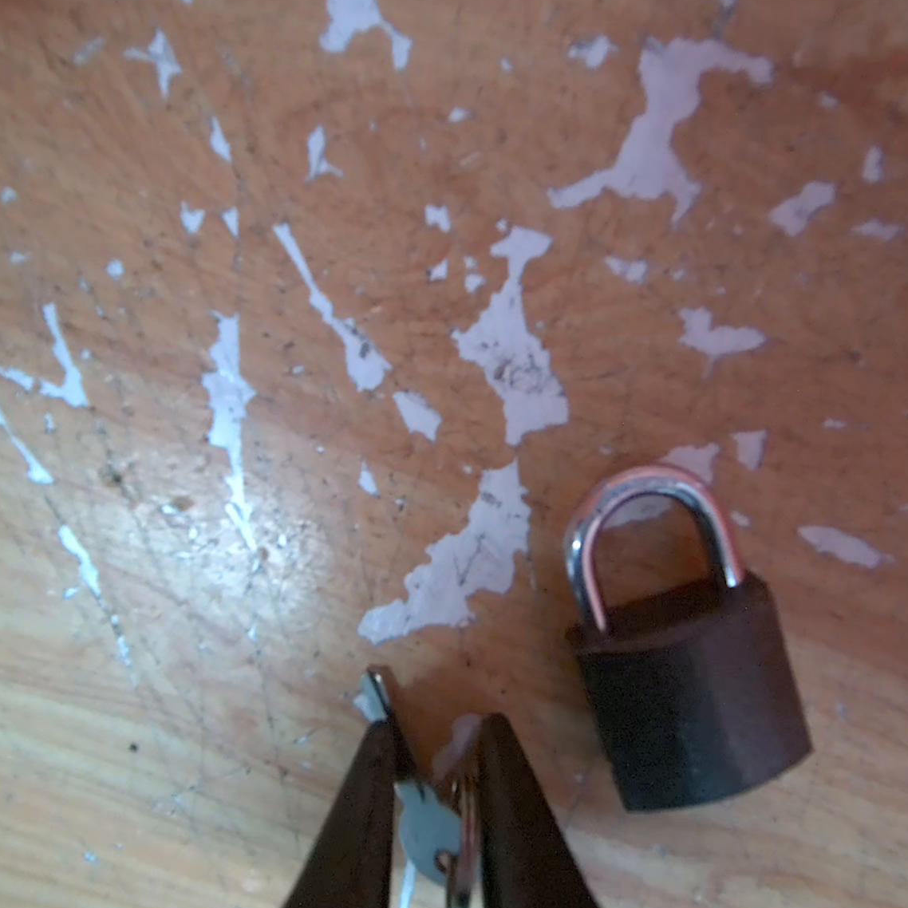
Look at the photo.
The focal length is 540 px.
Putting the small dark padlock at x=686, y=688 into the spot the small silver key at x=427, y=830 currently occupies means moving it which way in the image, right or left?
left
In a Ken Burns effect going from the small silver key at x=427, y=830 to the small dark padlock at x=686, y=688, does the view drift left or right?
right
